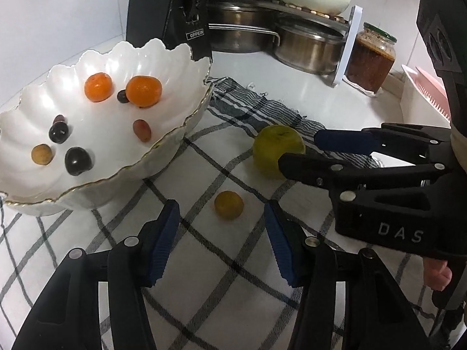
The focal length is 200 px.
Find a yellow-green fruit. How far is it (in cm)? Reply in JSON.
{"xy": [275, 141], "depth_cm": 16.0}
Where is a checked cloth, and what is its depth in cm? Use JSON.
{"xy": [222, 297], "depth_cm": 11.2}
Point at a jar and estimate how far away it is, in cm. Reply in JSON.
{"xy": [372, 58], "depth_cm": 28.3}
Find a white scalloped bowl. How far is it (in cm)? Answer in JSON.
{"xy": [100, 127], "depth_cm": 21.3}
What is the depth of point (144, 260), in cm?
6.8
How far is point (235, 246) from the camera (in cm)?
13.9
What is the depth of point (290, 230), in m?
0.085
